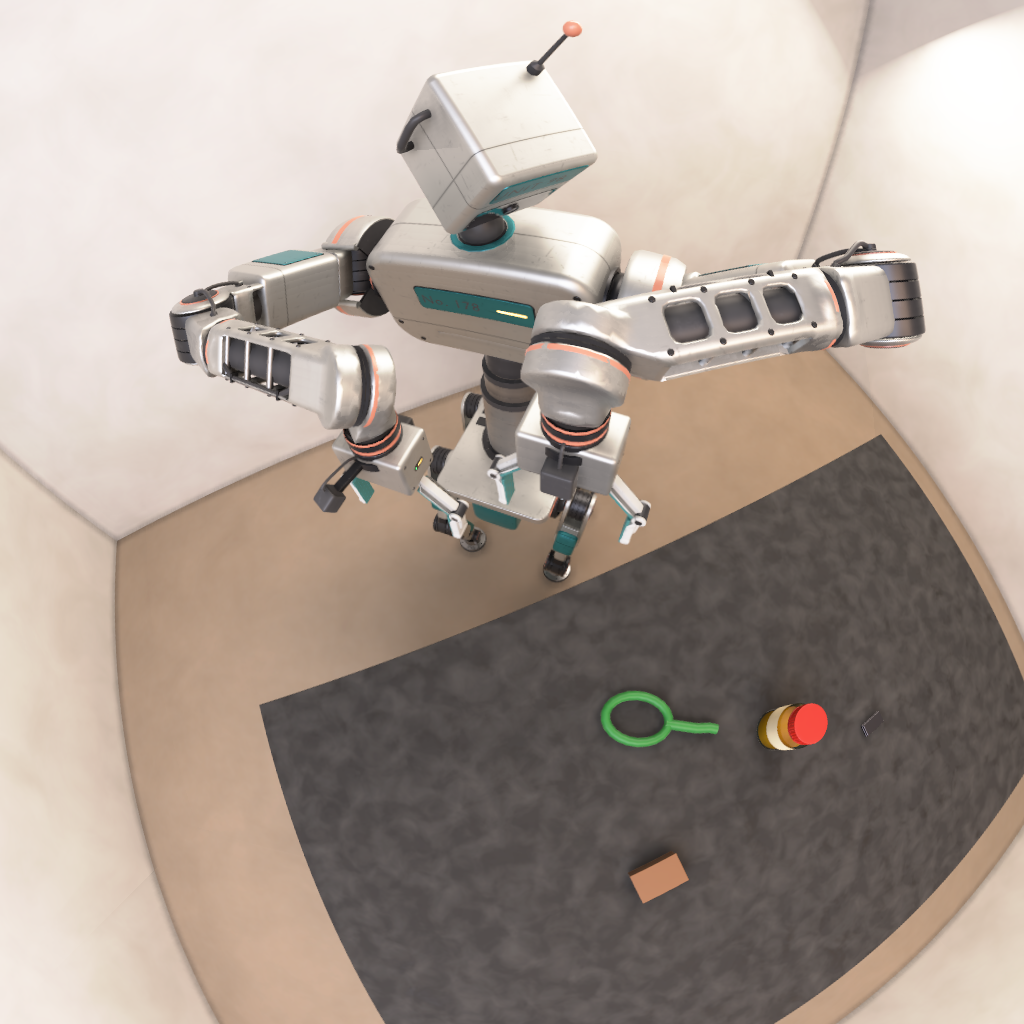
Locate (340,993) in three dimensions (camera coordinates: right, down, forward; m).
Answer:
(-0.583, 1.637, 0.891)

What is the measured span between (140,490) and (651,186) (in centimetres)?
253.0

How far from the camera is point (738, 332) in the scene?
0.305 metres

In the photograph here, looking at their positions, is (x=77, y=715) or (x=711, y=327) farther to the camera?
(x=77, y=715)

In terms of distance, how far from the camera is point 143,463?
1.548m

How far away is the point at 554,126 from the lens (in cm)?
41.7

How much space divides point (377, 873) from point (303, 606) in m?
1.182

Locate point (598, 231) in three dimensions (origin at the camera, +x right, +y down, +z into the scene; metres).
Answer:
(0.129, -0.419, 0.601)

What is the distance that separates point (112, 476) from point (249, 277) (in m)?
1.638

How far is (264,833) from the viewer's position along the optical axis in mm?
1190

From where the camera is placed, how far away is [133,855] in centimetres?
100.4

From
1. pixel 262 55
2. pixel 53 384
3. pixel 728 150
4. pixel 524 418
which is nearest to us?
pixel 524 418

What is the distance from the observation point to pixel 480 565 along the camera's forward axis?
65.22 inches

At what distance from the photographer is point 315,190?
1070 mm

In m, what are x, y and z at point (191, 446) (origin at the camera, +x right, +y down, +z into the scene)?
(-1.344, -0.275, 1.621)

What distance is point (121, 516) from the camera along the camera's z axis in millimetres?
1690

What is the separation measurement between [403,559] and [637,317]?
1490 millimetres

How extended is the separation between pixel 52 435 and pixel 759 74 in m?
3.121

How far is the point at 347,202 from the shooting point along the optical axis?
114.9 cm

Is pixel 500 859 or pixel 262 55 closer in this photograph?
pixel 500 859

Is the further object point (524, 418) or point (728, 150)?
point (728, 150)

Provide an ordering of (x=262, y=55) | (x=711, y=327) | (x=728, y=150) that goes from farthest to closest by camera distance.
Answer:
(x=728, y=150)
(x=262, y=55)
(x=711, y=327)

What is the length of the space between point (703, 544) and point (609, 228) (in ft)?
1.958
